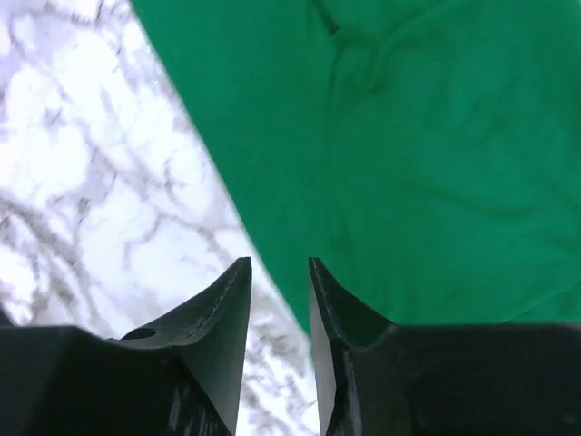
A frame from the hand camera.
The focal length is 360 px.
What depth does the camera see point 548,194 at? 200 mm
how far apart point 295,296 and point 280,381 78 mm
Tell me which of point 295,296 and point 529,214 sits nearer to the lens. Point 529,214
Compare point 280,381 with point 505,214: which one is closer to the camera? Point 505,214
